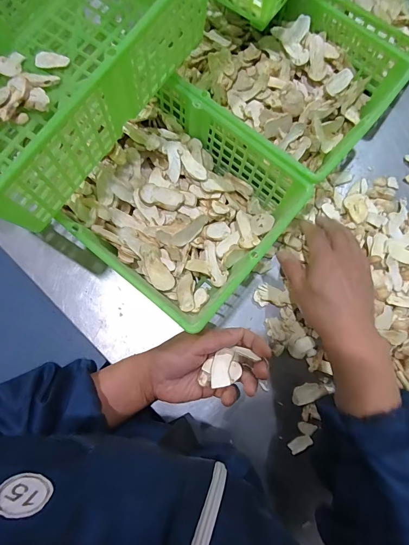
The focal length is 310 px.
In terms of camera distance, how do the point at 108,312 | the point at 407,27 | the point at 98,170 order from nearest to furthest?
the point at 98,170 → the point at 108,312 → the point at 407,27

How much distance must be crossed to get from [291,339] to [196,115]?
0.305 meters

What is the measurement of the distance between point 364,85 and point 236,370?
0.421m

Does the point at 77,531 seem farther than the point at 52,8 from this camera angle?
No

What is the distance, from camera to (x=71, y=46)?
1.228ft

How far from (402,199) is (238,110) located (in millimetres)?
272

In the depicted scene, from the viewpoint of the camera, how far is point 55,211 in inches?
12.80

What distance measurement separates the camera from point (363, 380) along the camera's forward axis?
28.7 cm

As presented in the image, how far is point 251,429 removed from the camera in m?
0.392

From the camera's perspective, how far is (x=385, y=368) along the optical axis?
287 mm

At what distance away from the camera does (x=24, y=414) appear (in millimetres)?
315

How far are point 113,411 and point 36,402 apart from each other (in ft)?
0.265

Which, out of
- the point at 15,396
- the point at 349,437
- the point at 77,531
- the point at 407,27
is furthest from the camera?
the point at 407,27

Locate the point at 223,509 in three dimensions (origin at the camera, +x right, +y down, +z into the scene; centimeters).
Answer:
(1.3, 16.0, 21.2)

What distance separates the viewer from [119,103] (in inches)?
12.16

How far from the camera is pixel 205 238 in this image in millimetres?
408

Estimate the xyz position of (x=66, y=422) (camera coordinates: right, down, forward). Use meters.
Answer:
(-0.140, 0.153, 0.319)

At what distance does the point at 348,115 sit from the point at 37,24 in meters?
0.422

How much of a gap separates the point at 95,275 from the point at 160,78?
10.04 inches

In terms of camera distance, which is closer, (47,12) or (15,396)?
(15,396)

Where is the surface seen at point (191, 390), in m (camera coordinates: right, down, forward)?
(-0.015, 0.141, 0.374)

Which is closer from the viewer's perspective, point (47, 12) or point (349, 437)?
point (349, 437)

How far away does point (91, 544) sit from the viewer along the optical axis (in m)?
0.168
